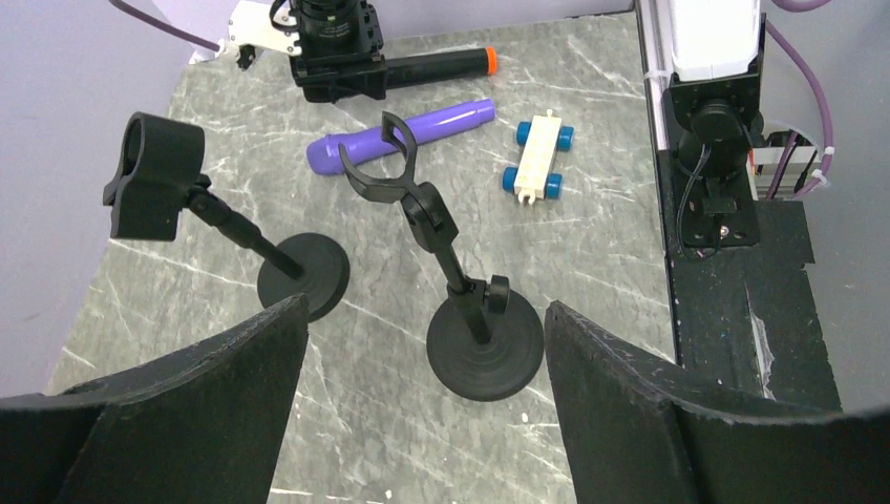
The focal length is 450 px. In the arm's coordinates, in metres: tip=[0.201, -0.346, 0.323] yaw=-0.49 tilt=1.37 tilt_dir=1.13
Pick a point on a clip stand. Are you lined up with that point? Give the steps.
Clip stand: pixel (159, 184)
Spot straight below the gripper: (513, 424)
Gap right in the image: about -0.221 m
Gap up in the image: about 0.136 m
Image right, in the arm's axes = (cos(yaw), sin(yaw)) = (cos(-0.49), sin(-0.49)) = (0.882, -0.471)
Image up, in the arm's axes = (-sin(yaw), cos(yaw)) = (0.471, 0.882)
Move = gap right * image right + gap up * image up = -0.221 * (0.882, -0.471) + 0.136 * (0.471, 0.882) = (-0.131, 0.224) m
Goal = tip + move = (0.201, -0.346) + (-0.131, 0.224) = (0.070, -0.122) m
Distance to move = sqrt((-0.131)^2 + 0.224^2) = 0.259 m
Lined up (within 0.02 m)? 0.259 >= 0.02, so no
